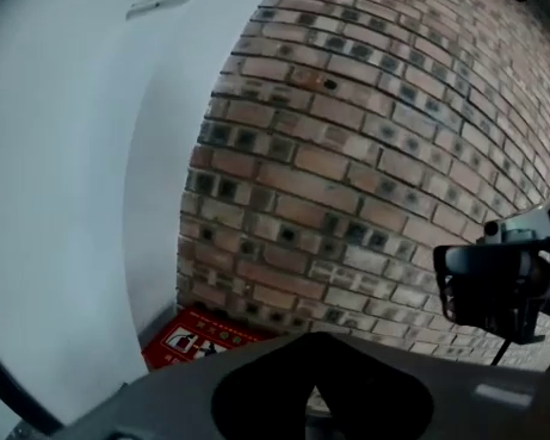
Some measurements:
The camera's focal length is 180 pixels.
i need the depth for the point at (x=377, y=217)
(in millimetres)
374 millimetres.
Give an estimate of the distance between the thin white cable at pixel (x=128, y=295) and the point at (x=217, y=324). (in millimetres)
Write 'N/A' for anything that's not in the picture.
N/A
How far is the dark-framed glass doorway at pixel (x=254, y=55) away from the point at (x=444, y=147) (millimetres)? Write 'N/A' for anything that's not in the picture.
N/A
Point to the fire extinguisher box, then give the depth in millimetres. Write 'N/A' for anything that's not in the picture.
(x=203, y=339), 397 millimetres
